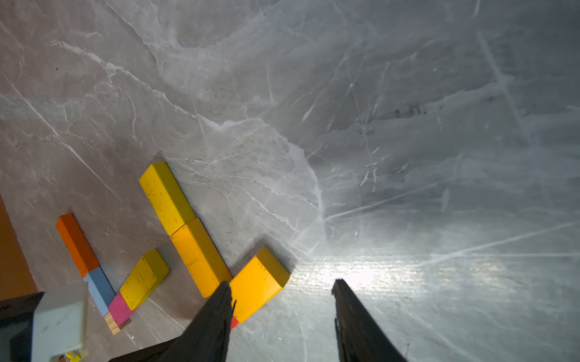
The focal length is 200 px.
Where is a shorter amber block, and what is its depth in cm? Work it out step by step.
Location: (257, 282)
Edges: (240, 270), (267, 301)
Size in pixels = √((267 - 240)² + (301 - 270)²) = 41 px
Physical size ≈ 3.0 cm
Distance = focal length · physical size / size in pixels = 200 · 3.0 / 41 = 14.6 cm
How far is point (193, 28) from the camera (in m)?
0.152
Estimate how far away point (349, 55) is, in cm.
11.1
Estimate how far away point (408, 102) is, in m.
0.103
